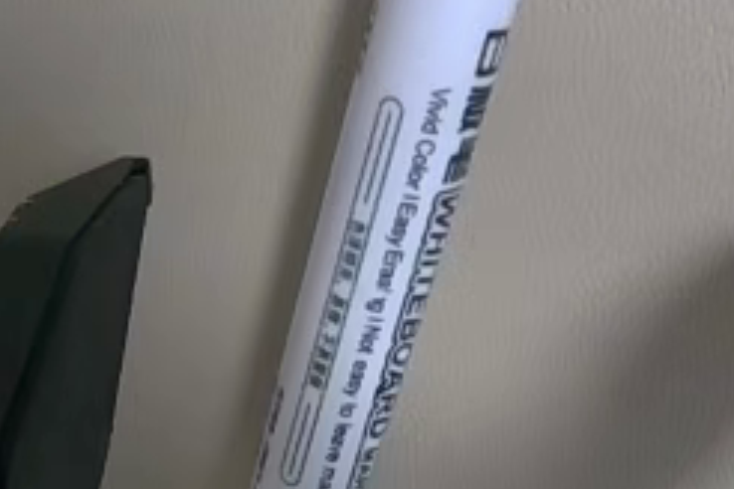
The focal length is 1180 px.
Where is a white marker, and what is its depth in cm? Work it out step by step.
Position in the image: (389, 260)
Opposite edges: (318, 222), (442, 254)
Span in the image = sqrt((442 - 318)^2 + (254 - 222)^2) = 128 px
Actual span ≈ 1.4 cm
Depth = focal length * actual span / span in the image = 1180 * 1.4 / 128 = 12.9 cm
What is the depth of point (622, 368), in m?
0.14
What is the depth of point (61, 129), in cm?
13.5
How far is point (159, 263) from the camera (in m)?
0.14
